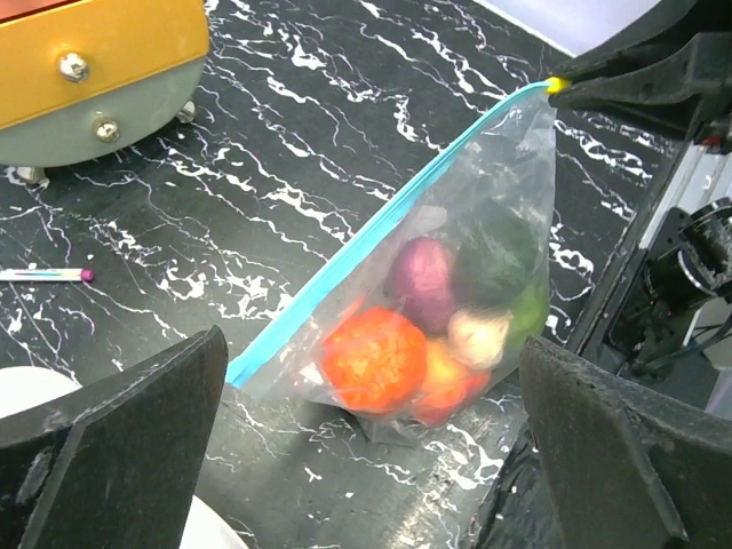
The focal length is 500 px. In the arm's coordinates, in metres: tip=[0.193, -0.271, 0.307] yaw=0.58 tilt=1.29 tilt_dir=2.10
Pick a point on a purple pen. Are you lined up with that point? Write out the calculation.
Purple pen: pixel (2, 276)
Spot straight below the gripper: (316, 440)
Error right in the image ≈ -0.280 m
Error up in the image ≈ 0.130 m
Image right, in the arm's axes = (cos(yaw), sin(yaw)) = (cos(0.58), sin(0.58)) = (0.836, 0.548)
Image up, in the arm's axes = (-sin(yaw), cos(yaw)) = (-0.548, 0.836)
Move = error right * image right + error up * image up = -0.280 * (0.836, 0.548) + 0.130 * (-0.548, 0.836) = (-0.305, -0.045) m
New position = tip + move = (0.193, -0.271) + (-0.305, -0.045) = (-0.112, -0.316) m
Distance to move = sqrt((-0.305)^2 + (-0.045)^2) = 0.308 m
Lined up (within 0.02 m)? 0.308 >= 0.02, so no
